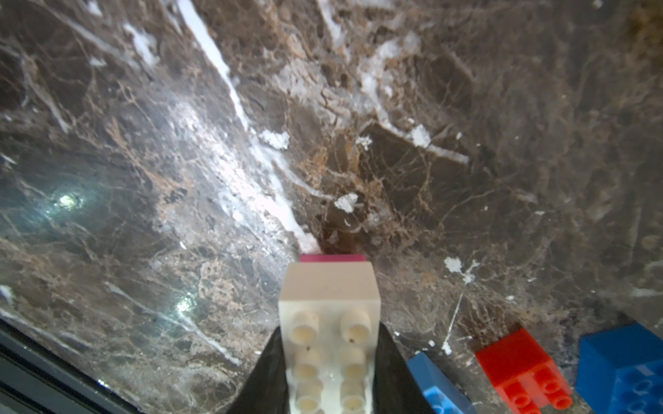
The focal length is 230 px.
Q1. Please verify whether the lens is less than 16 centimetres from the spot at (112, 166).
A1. Yep

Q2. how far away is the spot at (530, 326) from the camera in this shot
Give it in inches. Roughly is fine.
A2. 5

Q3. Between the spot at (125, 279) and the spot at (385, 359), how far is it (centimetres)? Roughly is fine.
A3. 13

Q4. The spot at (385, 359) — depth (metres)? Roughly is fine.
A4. 0.07

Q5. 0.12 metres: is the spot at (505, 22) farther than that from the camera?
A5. Nope

